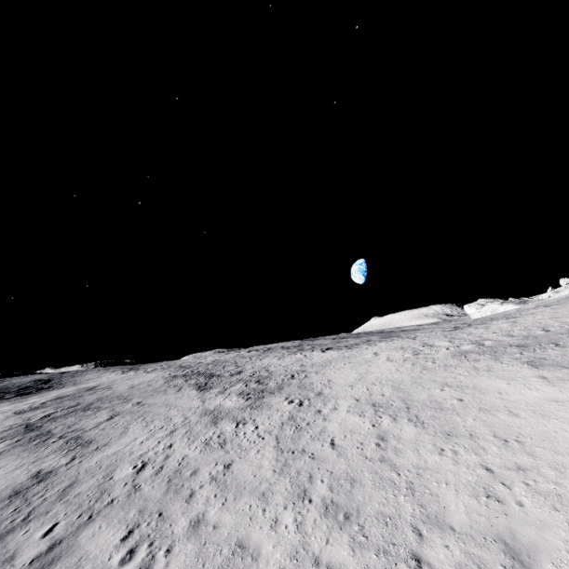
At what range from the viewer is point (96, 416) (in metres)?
26.4

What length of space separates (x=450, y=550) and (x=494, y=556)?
845 mm

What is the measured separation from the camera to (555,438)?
29.4ft

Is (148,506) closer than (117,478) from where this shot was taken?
Yes

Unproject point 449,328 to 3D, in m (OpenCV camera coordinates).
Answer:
(19.06, 5.21, 34.08)

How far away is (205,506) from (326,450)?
490cm

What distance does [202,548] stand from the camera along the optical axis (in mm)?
8704

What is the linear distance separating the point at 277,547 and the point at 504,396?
34.7ft

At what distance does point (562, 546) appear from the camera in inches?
237

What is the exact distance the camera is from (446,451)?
10.0 meters

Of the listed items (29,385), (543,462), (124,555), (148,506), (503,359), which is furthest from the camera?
(29,385)

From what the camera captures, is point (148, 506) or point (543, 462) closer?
point (543, 462)

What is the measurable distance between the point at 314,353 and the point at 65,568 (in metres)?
36.0

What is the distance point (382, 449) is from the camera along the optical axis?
36.8ft

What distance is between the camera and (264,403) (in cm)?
2061

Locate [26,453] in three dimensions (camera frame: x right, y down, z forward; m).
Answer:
(-16.91, 11.16, 20.00)

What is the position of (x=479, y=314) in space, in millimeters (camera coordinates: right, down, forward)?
(41787, 6682, 63140)

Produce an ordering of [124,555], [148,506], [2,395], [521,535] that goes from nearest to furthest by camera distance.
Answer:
1. [521,535]
2. [124,555]
3. [148,506]
4. [2,395]

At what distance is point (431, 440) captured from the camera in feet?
35.7

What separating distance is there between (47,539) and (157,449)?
236 inches

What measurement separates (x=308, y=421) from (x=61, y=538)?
10.5 meters

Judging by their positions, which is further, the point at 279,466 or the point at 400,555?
the point at 279,466

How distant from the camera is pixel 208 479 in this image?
12316 millimetres
